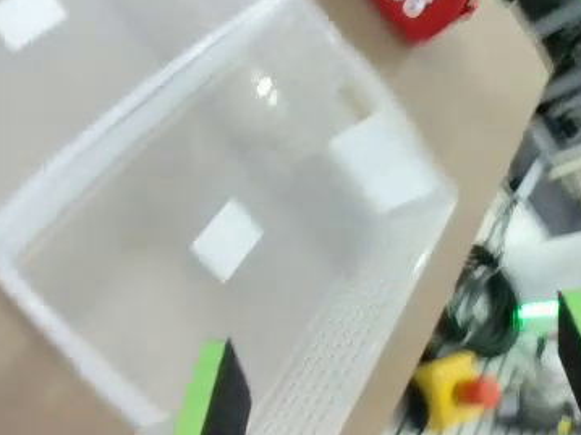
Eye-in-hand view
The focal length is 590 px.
> Looking at this photo, what's the depth of pixel (44, 295)?
Options: 21.8 cm | 33.0 cm
33.0 cm
> please estimate depth for pixel (573, 34)
Options: 211.3 cm | 53.5 cm | 84.6 cm | 133.7 cm
211.3 cm
> I want the depth gap: how far behind pixel (125, 15) is pixel (402, 81)?
Options: 13.1 cm | 9.2 cm
13.1 cm
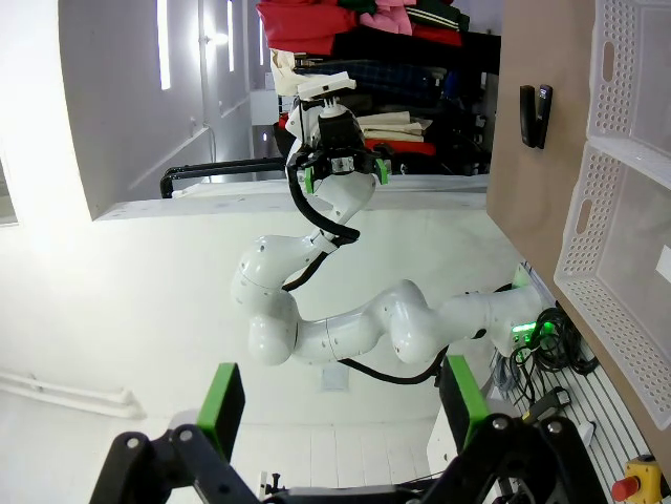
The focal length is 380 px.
> Looking at this photo, what's the depth of pixel (372, 310)?
Options: 86.9 cm | 155.5 cm
86.9 cm
> please estimate depth for pixel (223, 88)
Options: 412.2 cm | 268.8 cm
412.2 cm
> I want the depth gap: how far behind pixel (29, 155) is pixel (323, 425)?
Options: 192.1 cm | 119.0 cm
119.0 cm
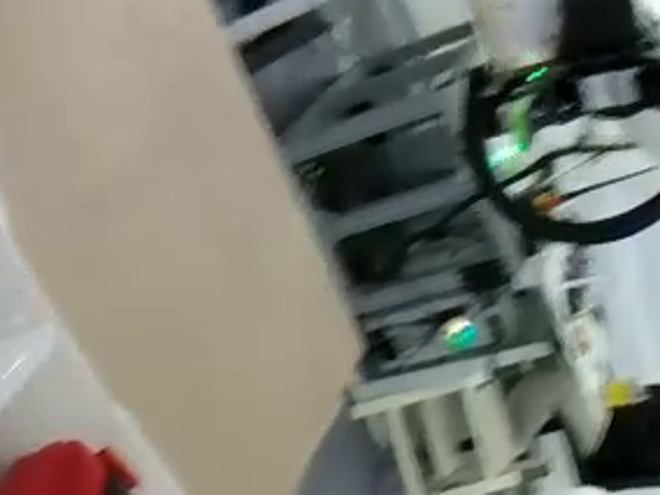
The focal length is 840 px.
> Looking at this photo, what's the depth of pixel (637, 435)?
Options: 137.4 cm | 216.5 cm
216.5 cm
> please estimate depth for pixel (561, 391)
Options: 63.7 cm | 126.6 cm | 251.9 cm
251.9 cm
> I want the depth gap: how far behind pixel (15, 412) is pixel (628, 328)?
Options: 183.2 cm | 256.9 cm | 93.1 cm | 130.6 cm
183.2 cm
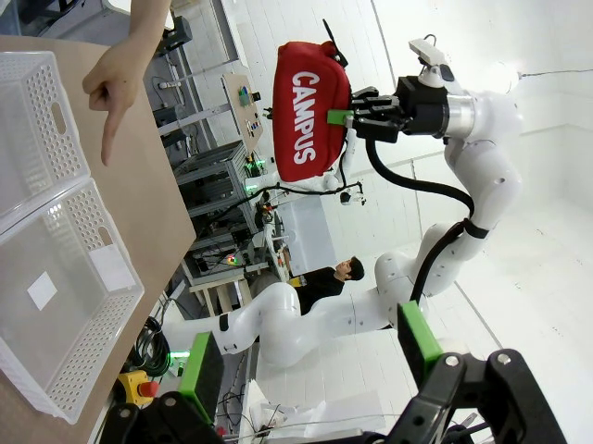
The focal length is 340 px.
> Looking at this photo, what's the depth of pixel (41, 166)?
Options: 76.8 cm | 40.6 cm | 21.4 cm
40.6 cm
> please estimate depth for pixel (238, 16)
Options: 1350.6 cm | 659.0 cm | 321.6 cm | 2768.0 cm
321.6 cm
> I want the depth gap: how far behind pixel (271, 242) is pixel (268, 13)?
Options: 71.3 cm | 34.4 cm
71.3 cm
